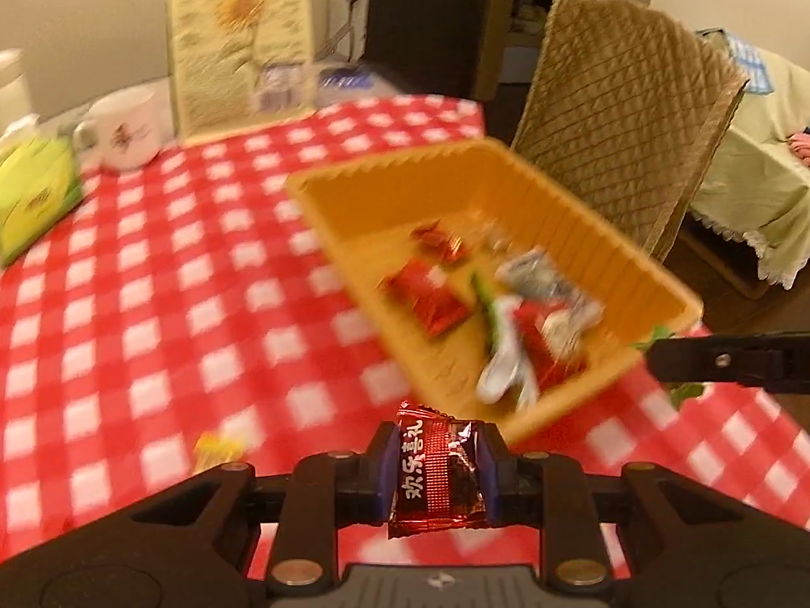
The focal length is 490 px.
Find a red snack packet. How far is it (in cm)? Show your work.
Pixel: (418, 283)
Opposite edges: (404, 266), (454, 325)
Span in the image = √((454 − 404)² + (325 − 266)²) = 77 px
True span ≈ 6.0 cm
Depth = focal length × true span ÷ span in the image = 490 × 6.0 ÷ 77 = 38.2 cm
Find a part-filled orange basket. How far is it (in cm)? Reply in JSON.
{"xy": [364, 207], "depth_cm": 41.7}
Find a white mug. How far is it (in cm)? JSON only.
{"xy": [122, 125], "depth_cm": 43.7}
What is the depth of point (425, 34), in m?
0.977
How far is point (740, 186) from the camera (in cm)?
159.7
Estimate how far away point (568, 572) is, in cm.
5.9
